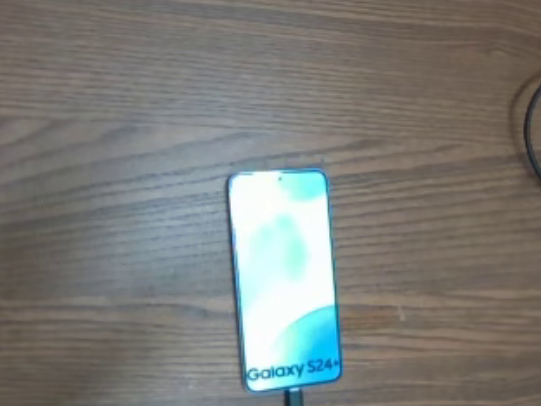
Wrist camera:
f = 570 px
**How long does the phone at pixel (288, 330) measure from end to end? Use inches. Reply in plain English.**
Taking its longest dimension, the phone at pixel (288, 330) measures about 6.2in.

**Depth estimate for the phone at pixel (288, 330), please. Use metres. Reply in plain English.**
The phone at pixel (288, 330) sits 0.411m from the camera.

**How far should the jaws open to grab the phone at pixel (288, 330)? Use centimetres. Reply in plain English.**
Width-wise, the phone at pixel (288, 330) comes in at 7.3cm.

